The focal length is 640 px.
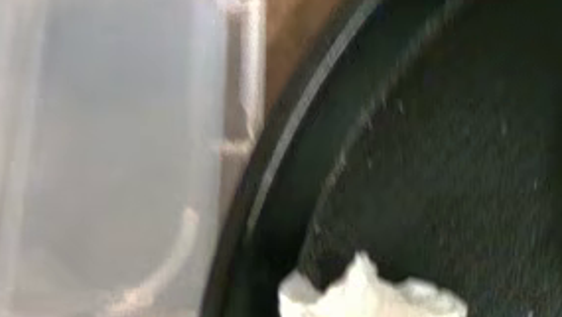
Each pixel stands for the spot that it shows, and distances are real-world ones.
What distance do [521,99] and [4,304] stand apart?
0.575 feet

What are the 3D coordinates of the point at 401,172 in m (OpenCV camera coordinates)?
(0.034, 0.004, 0.176)

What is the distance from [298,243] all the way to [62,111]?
100 millimetres

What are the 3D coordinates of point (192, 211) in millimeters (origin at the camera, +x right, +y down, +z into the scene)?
(-26, 16, 198)

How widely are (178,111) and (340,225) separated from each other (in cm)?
6.6

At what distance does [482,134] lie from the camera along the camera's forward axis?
0.554 ft

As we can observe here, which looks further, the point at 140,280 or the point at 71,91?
the point at 71,91

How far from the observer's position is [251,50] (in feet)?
0.663

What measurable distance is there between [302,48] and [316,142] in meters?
0.036

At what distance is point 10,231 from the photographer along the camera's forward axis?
0.742ft

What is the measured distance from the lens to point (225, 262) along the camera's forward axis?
0.561 ft

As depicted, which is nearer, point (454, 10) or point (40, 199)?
point (454, 10)

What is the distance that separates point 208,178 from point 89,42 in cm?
7.0

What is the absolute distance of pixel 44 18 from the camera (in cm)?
24.1

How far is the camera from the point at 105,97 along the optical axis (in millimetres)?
223

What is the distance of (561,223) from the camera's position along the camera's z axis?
0.156 meters

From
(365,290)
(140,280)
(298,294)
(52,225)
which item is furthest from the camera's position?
(52,225)

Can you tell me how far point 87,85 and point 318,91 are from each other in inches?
3.61

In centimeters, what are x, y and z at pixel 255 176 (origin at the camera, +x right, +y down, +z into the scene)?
(-0.6, 0.5, 17.3)

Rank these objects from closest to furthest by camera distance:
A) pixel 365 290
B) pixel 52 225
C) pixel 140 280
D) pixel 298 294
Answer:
pixel 365 290 < pixel 298 294 < pixel 140 280 < pixel 52 225

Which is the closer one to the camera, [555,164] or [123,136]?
[555,164]

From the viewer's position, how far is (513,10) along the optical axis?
0.567 ft

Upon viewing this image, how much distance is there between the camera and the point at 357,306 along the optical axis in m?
0.150
